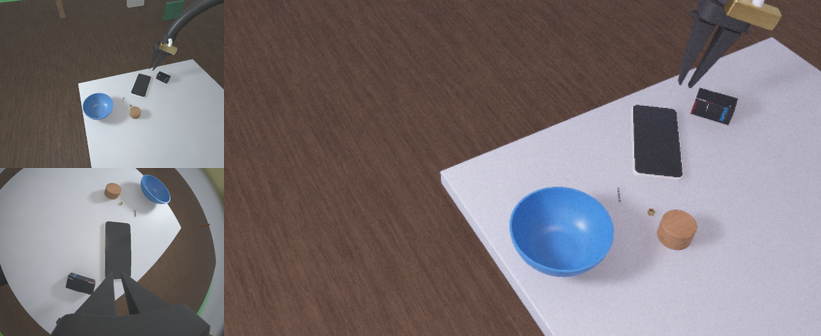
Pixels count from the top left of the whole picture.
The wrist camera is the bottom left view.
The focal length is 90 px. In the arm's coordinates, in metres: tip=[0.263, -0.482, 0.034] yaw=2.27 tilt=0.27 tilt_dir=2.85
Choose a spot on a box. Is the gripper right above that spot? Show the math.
Box: pixel (80, 283)
Spot straight below the gripper: (108, 268)
Gap right in the picture ≈ -0.068 m
Gap up in the picture ≈ -0.031 m
Picture right, in the arm's axes = (cos(yaw), sin(yaw)) = (cos(2.27), sin(2.27)) = (-0.644, 0.765)
Picture up, in the arm's axes = (-sin(yaw), cos(yaw)) = (-0.765, -0.644)
Move = gap right × picture right + gap up × picture up = -0.068 × (-0.644, 0.765) + (-0.031) × (-0.765, -0.644) = (0.068, -0.032) m
New position = tip + move = (0.263, -0.482) + (0.068, -0.032) = (0.331, -0.514) m
Distance to move = √(0.068² + (-0.032)²) = 0.075 m
Lined up (within 0.02 m)? 0.075 ≥ 0.02, so no
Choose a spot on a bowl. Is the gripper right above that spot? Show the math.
Bowl: pixel (154, 190)
Spot straight below the gripper: (108, 268)
Gap right in the picture ≈ 0.199 m
Gap up in the picture ≈ 0.303 m
Picture right, in the arm's axes = (cos(yaw), sin(yaw)) = (cos(2.27), sin(2.27)) = (-0.644, 0.765)
Picture up, in the arm's axes = (-sin(yaw), cos(yaw)) = (-0.765, -0.644)
Move = gap right × picture right + gap up × picture up = 0.199 × (-0.644, 0.765) + 0.303 × (-0.765, -0.644) = (-0.360, -0.043) m
New position = tip + move = (0.263, -0.482) + (-0.360, -0.043) = (-0.097, -0.525) m
Distance to move = √((-0.360)² + (-0.043)²) = 0.363 m
Lined up (within 0.02 m)? 0.363 ≥ 0.02, so no
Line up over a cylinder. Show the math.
Cylinder: pixel (112, 191)
Spot straight below the gripper: (108, 268)
Gap right in the picture ≈ 0.008 m
Gap up in the picture ≈ 0.214 m
Picture right, in the arm's axes = (cos(yaw), sin(yaw)) = (cos(2.27), sin(2.27)) = (-0.644, 0.765)
Picture up, in the arm's axes = (-sin(yaw), cos(yaw)) = (-0.765, -0.644)
Move = gap right × picture right + gap up × picture up = 0.008 × (-0.644, 0.765) + 0.214 × (-0.765, -0.644) = (-0.169, -0.132) m
New position = tip + move = (0.263, -0.482) + (-0.169, -0.132) = (0.094, -0.614) m
Distance to move = √((-0.169)² + (-0.132)²) = 0.214 m
Lined up already (within 0.02 m)? 0.214 ≥ 0.02, so no
